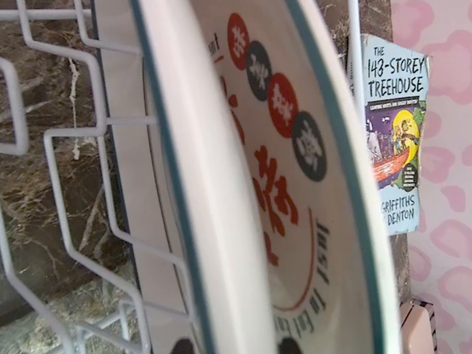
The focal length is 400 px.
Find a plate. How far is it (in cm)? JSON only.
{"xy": [289, 101], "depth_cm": 10.3}
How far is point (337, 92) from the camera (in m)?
0.083
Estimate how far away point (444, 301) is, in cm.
63.1
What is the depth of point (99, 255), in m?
0.227
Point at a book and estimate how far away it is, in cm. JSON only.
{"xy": [396, 69], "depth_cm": 44.6}
